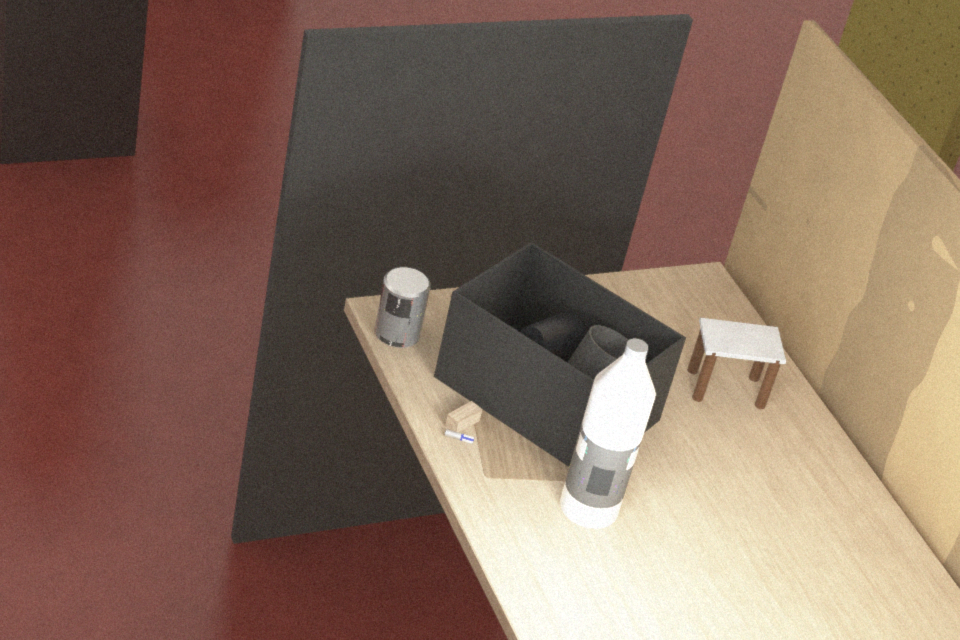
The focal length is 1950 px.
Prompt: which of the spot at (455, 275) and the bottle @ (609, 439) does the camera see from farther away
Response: the spot at (455, 275)

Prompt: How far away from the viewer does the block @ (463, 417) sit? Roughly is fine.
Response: 10 feet

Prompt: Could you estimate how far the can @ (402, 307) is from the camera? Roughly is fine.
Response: 10 feet

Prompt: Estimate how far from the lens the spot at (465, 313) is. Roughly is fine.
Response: 10 feet

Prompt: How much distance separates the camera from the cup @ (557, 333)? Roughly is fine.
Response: 10 feet

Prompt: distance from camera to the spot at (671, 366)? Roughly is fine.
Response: 10 feet

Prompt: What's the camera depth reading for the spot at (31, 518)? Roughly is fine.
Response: 13 feet

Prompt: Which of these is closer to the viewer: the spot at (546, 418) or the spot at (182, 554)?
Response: the spot at (546, 418)

